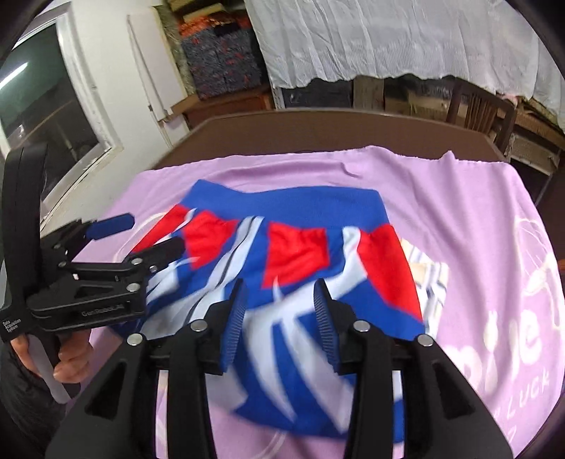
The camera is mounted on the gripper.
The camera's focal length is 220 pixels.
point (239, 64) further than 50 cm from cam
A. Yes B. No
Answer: A. Yes
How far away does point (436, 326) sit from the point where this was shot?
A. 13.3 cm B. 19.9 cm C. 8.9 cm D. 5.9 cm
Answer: A. 13.3 cm
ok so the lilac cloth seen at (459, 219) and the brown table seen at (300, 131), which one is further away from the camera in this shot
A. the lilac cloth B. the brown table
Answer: B. the brown table
